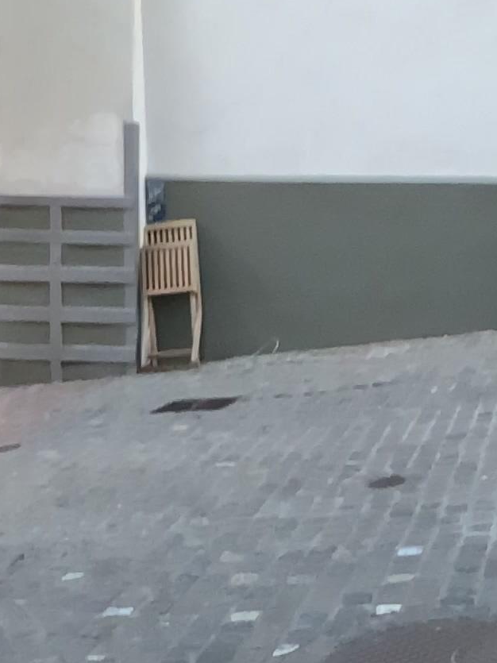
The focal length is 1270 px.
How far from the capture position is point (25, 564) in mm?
4463

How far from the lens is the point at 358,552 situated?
418cm

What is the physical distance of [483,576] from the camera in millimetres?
3797

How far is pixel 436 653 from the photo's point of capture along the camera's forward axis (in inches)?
130
